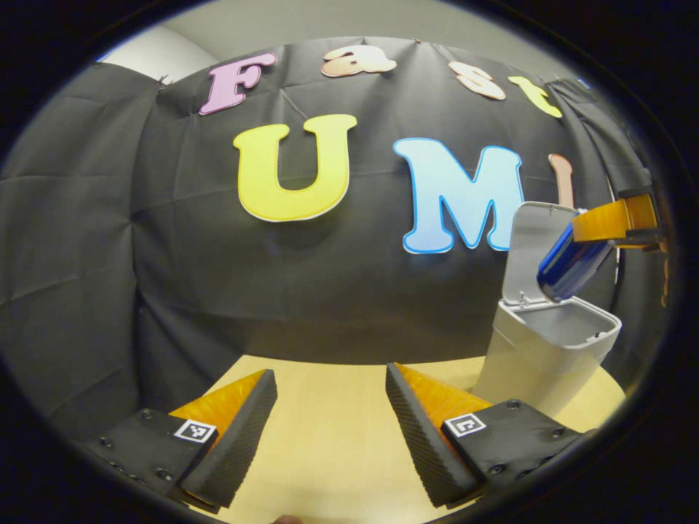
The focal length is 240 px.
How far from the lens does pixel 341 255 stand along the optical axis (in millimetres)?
556

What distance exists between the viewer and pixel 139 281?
0.58m

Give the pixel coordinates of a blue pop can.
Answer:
(569, 266)

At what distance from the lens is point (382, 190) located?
54.0 cm

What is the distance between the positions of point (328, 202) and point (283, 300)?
301 mm

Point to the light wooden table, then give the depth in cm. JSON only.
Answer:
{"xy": [327, 437], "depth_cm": 34.3}

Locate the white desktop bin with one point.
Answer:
[545, 348]

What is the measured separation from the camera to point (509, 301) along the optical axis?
0.36m

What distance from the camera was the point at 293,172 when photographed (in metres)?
0.54

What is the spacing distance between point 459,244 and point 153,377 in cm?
115.2

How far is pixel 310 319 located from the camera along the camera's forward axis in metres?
0.58

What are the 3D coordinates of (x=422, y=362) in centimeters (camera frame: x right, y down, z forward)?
(21.5, 32.1, 58.4)

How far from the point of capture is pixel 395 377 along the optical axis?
0.404ft

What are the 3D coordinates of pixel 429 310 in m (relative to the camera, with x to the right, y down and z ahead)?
(0.205, 0.138, 0.559)

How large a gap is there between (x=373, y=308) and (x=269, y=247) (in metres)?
0.32

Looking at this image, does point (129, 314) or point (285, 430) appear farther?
point (129, 314)

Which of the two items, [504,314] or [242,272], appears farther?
[242,272]

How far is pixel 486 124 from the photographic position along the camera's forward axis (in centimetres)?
49.5

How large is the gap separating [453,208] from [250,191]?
0.52m

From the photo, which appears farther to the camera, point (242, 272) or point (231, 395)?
point (242, 272)
